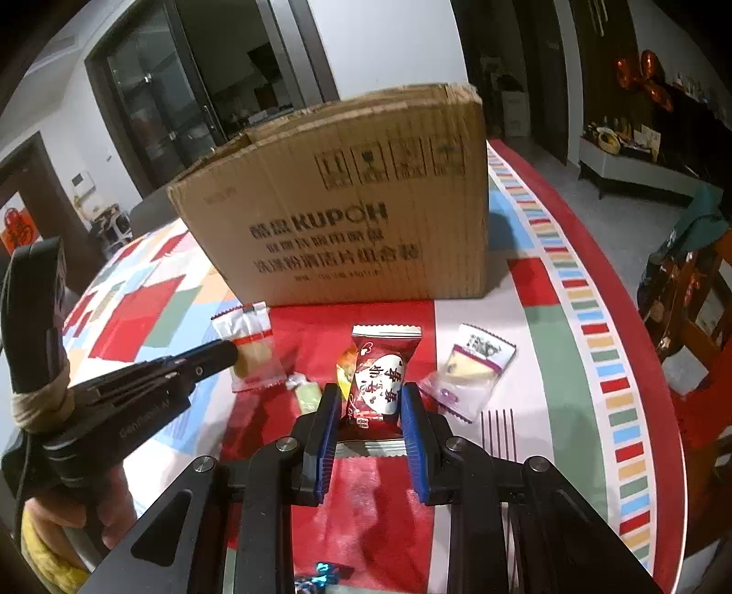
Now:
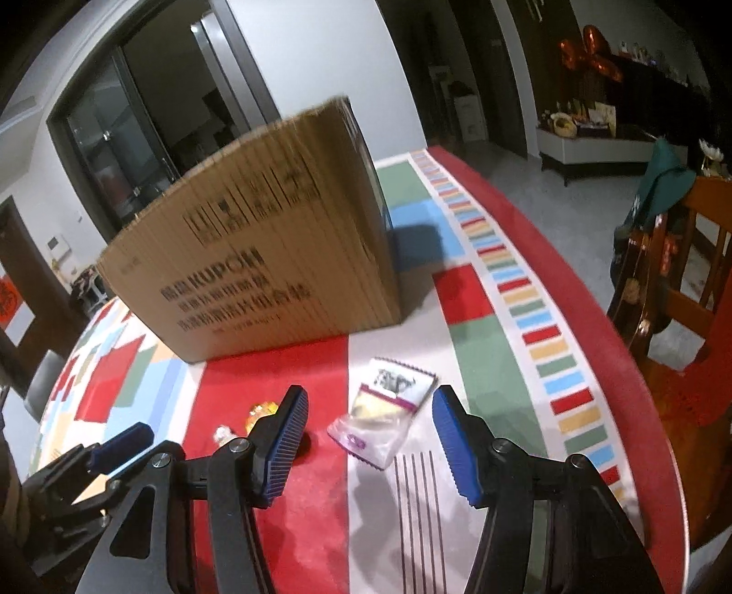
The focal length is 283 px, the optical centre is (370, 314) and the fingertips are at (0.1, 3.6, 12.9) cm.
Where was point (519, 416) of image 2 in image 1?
[578, 390]
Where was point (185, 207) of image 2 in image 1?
[322, 147]
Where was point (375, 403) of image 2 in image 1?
[468, 363]
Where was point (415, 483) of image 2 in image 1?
[497, 436]
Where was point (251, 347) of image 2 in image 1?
[329, 298]
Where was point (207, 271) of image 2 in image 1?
[320, 216]
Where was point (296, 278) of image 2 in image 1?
[412, 239]
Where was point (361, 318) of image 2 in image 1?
[452, 287]
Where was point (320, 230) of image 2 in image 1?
[452, 202]
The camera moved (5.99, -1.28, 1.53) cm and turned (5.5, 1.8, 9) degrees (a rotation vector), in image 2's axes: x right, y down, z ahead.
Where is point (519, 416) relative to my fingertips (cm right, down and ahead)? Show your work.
In image 1: (578, 390)
Lens distortion: too large to triangulate
Depth ≈ 12.9 cm
Right of the camera ≈ 8.0 cm
Down from the camera ≈ 5.4 cm
From the fingertips = (right, down, depth) − fingertips = (8.0, 5.4, 12.9) − (0.1, 3.6, 12.9) = (7.9, 1.8, 0.0) cm
Is that point where the fingertips would close? no
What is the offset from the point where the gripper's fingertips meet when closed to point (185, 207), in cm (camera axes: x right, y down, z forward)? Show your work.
In image 1: (322, 147)
Lens distortion: too large to triangulate
Depth ≈ 12.6 cm
Right of the camera ≈ -10.4 cm
Down from the camera ≈ -6.1 cm
From the fingertips = (right, down, depth) − fingertips = (-10.4, -6.1, 12.6) − (0.1, 3.6, 12.9) = (-10.5, -9.7, -0.3) cm
Is that point where the fingertips would close? no
